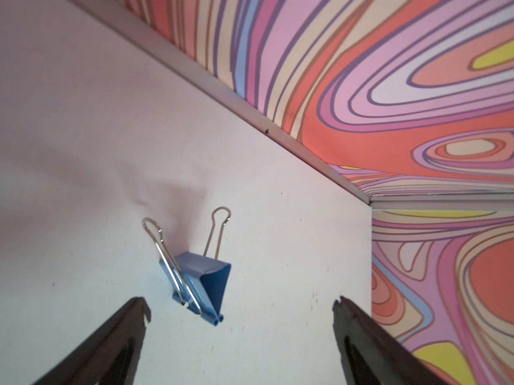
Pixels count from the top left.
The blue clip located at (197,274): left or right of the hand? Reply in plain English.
Relative to the gripper, the blue clip located at (197,274) is on the left.
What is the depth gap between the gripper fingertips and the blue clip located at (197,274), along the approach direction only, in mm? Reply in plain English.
The along-axis distance from the fingertips to the blue clip located at (197,274) works out to 29 mm.
